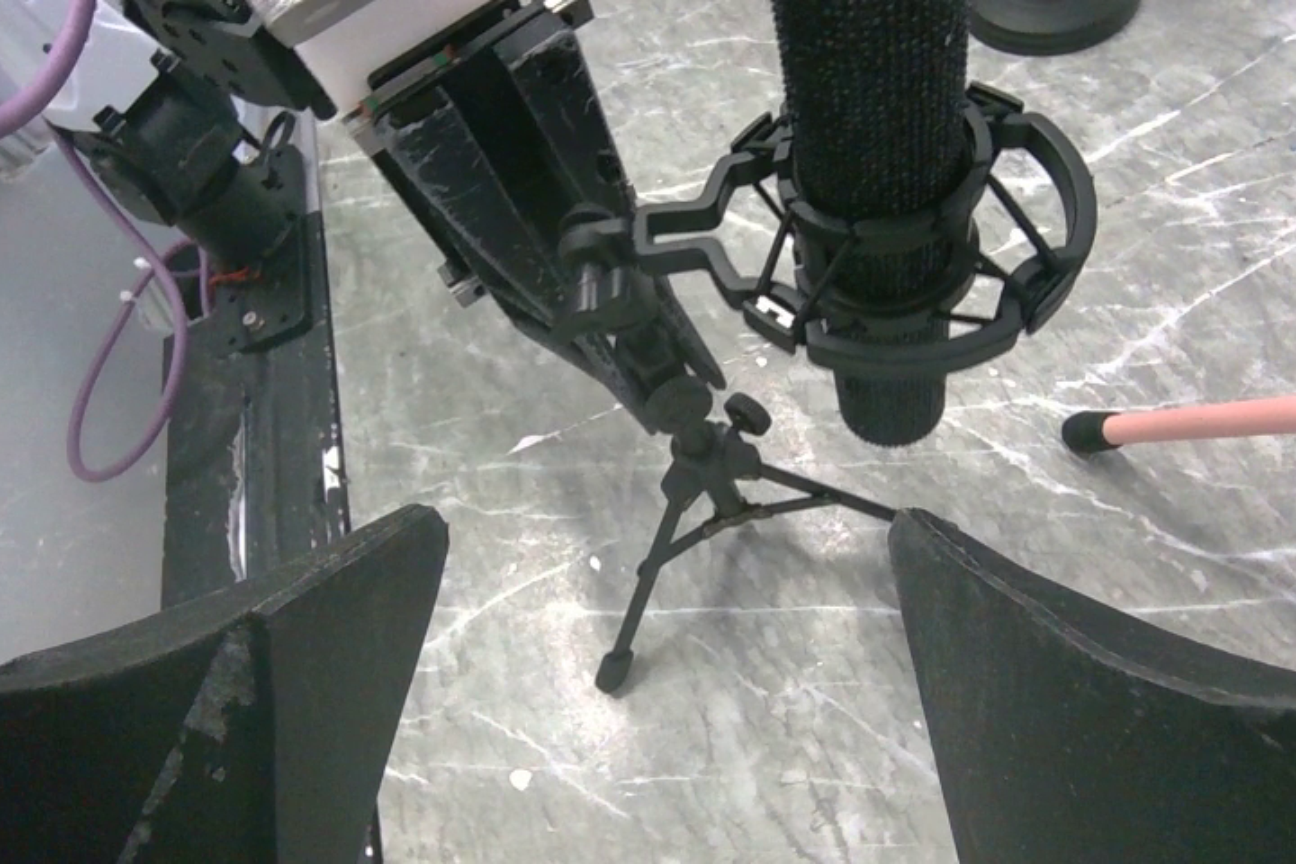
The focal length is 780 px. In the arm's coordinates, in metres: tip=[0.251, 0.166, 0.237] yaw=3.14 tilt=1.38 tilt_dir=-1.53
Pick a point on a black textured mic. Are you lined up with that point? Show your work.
Black textured mic: at (875, 53)
Going straight down, the gripper lands at: (799, 718)
Offset right in the image: about 0.051 m
Offset up in the image: about 0.088 m
Image right, in the arm's axes = (cos(yaw), sin(yaw)) = (cos(3.14), sin(3.14)) = (-1.000, 0.002)
Image up, in the arm's axes = (-sin(yaw), cos(yaw)) = (-0.002, -1.000)
Move = offset right * image right + offset up * image up = 0.051 * (-1.000, 0.002) + 0.088 * (-0.002, -1.000) = (-0.051, -0.088) m
Goal = tip + move = (0.251, 0.166) + (-0.051, -0.088) = (0.200, 0.078) m
Length of the move = sqrt((-0.051)^2 + (-0.088)^2) = 0.102 m
Lined up (within 0.02 m)? 0.102 >= 0.02, so no
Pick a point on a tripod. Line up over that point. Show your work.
Tripod: at (717, 459)
Going straight down, the gripper lands at: (799, 718)
Offset right in the image: about -0.017 m
Offset up in the image: about 0.087 m
Image right, in the arm's axes = (cos(yaw), sin(yaw)) = (cos(3.14), sin(3.14)) = (-1.000, 0.002)
Image up, in the arm's axes = (-sin(yaw), cos(yaw)) = (-0.002, -1.000)
Move = offset right * image right + offset up * image up = -0.017 * (-1.000, 0.002) + 0.087 * (-0.002, -1.000) = (0.017, -0.087) m
Goal = tip + move = (0.251, 0.166) + (0.017, -0.087) = (0.268, 0.079) m
Length of the move = sqrt(0.017^2 + (-0.087)^2) = 0.089 m
Lined up before moving (within 0.02 m)? 0.089 >= 0.02, so no
